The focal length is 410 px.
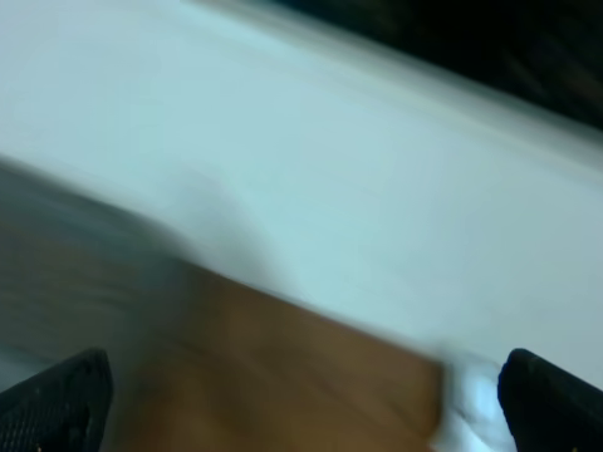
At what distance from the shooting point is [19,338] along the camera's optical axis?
463 mm

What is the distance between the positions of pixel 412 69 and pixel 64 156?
47.2 centimetres

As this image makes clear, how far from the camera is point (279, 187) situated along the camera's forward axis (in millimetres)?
506

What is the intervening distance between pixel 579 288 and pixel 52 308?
2.156 feet

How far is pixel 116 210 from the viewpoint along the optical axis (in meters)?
0.61

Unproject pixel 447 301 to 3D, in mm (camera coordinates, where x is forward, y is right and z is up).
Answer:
(557, 201, -104)

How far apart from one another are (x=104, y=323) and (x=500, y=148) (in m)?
0.52

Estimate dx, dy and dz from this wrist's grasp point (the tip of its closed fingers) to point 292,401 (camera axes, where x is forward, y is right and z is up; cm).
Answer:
(43.3, -1.2, -19.3)

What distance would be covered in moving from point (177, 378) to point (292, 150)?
0.32 meters

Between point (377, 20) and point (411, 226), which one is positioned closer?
point (377, 20)

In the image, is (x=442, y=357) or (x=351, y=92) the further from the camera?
(x=442, y=357)

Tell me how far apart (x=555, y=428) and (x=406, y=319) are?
53.9 cm

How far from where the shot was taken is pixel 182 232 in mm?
597

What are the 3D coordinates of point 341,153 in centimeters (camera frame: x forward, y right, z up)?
(46.1, 4.5, 8.2)

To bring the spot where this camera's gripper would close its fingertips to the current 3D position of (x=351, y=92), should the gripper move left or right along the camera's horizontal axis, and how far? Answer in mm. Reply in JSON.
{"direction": "right", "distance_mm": 51}

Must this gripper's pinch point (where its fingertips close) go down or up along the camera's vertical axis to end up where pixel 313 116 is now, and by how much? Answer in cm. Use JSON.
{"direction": "up", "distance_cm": 15.3}

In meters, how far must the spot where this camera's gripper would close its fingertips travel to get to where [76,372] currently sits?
0.05

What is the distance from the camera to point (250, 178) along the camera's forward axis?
1.668 feet

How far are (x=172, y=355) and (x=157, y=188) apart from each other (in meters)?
0.22

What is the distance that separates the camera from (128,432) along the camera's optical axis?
450 mm

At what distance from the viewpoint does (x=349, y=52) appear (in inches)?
16.08

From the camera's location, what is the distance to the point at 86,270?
0.58 meters

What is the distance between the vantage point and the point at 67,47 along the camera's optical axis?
1.512 feet

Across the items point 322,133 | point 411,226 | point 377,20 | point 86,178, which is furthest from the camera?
point 86,178

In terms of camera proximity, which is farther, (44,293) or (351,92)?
(44,293)

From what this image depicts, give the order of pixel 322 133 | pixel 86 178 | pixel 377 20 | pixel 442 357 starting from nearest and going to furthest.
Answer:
1. pixel 377 20
2. pixel 322 133
3. pixel 86 178
4. pixel 442 357

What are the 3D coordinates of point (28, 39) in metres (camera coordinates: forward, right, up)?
(0.465, -0.313, 0.214)
